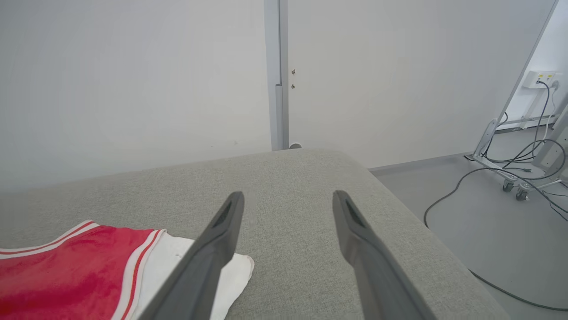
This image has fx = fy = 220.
From the wall at (x=133, y=66) to the pale grey vertical post at (x=275, y=66) it is thirteen inches.
Looking at the wall at (x=133, y=66) and the pale grey vertical post at (x=275, y=66), the camera sits closer to the wall.
The surface at (x=71, y=86) is at a depth of seventeen inches.
Ranking the surface at (x=300, y=166) and the surface at (x=329, y=25) by depth, the farther comes out as the surface at (x=329, y=25).
